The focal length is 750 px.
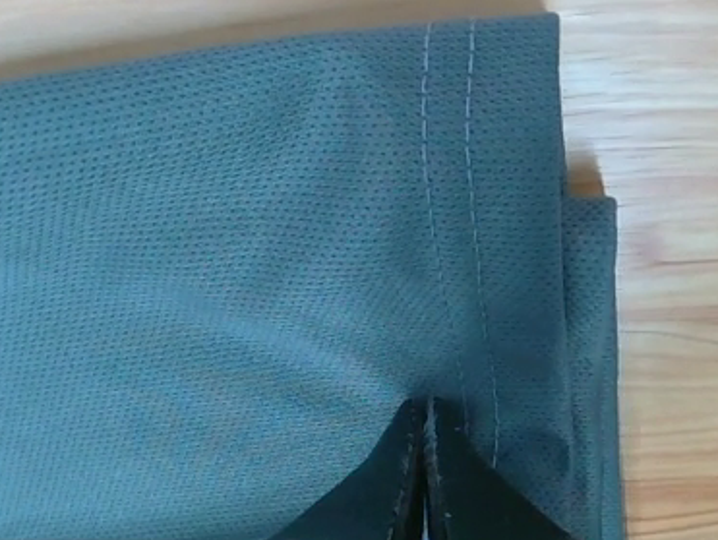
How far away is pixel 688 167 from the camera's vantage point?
12.4cm

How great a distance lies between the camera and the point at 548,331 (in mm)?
130

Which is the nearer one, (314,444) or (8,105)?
(8,105)

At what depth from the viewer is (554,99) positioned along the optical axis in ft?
0.384

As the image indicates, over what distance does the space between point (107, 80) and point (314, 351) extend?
2.25 inches

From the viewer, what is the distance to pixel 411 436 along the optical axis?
0.120 metres

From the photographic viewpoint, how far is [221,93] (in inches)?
4.80

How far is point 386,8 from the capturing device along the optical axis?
119 mm

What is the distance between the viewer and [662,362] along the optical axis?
0.456ft

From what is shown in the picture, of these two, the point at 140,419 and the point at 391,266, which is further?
the point at 140,419

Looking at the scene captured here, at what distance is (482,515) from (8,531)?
129mm

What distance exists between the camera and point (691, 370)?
0.457 ft

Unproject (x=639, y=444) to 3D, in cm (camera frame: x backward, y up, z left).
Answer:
(-14.7, -3.6, -5.8)

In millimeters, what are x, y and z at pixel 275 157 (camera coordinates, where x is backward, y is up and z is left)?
(-125, 18, 13)

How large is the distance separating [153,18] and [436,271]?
6.1 cm

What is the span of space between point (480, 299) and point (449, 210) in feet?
0.055

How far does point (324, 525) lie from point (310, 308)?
5.6 cm

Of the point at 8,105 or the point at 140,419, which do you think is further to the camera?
the point at 140,419

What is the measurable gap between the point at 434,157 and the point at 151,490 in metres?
0.095

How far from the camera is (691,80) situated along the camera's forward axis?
0.118m

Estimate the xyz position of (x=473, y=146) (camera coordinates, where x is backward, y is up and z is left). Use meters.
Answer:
(-0.120, 0.020, -0.018)
